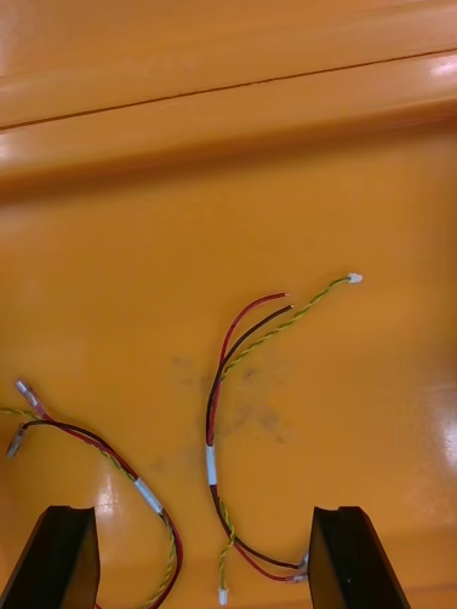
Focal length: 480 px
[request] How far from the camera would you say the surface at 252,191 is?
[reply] Maybe 0.223 meters.
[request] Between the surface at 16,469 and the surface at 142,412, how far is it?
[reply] That's roughly 0.080 meters.
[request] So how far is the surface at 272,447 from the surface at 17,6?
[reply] roughly 0.245 meters
